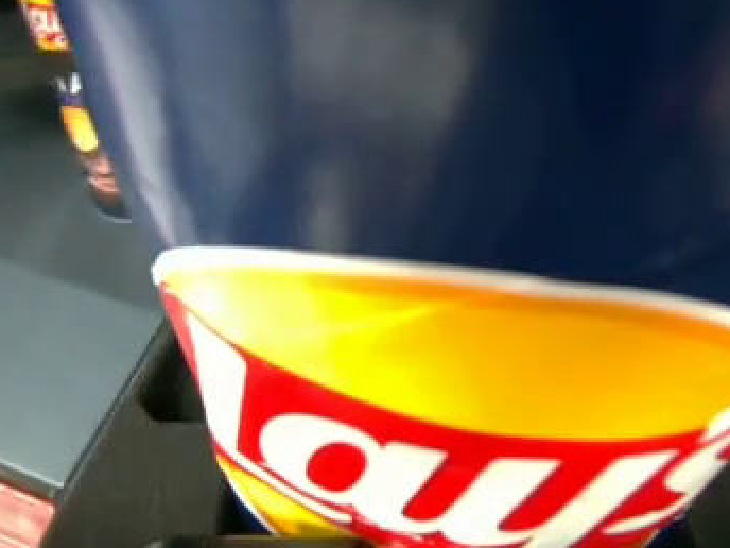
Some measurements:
1. What's the range from the camera to the spot at (x=262, y=86)? Reply in plain English.
Looking through the camera, the spot at (x=262, y=86) is about 4.1cm away.
2. How far back from the lens is the spot at (x=259, y=436)? Reply in plain English.
Judging by eye, the spot at (x=259, y=436) is 6.4cm from the camera.
3. What's the range from the camera to the spot at (x=627, y=540)? Reply in plain English.
The camera sees the spot at (x=627, y=540) at a depth of 7.1cm.
4. distance from the spot at (x=259, y=436) to the spot at (x=627, y=540)? Reply in plain English.
The real-world distance between the spot at (x=259, y=436) and the spot at (x=627, y=540) is approximately 3.9cm.
5. Need to know the nearer one: the spot at (x=688, y=253) or the spot at (x=41, y=211). Reply in plain English.
Between the spot at (x=688, y=253) and the spot at (x=41, y=211), the one more in the foreground is the spot at (x=688, y=253).
6. What's the distance to the spot at (x=75, y=160) from the camera position? Reply in plain English.
The photo places the spot at (x=75, y=160) at a depth of 51.7cm.
7. I need the actual distance from the spot at (x=688, y=253) to the spot at (x=41, y=211), not the on-screen one. Reply in plain English.
The distance from the spot at (x=688, y=253) to the spot at (x=41, y=211) is 51.7cm.
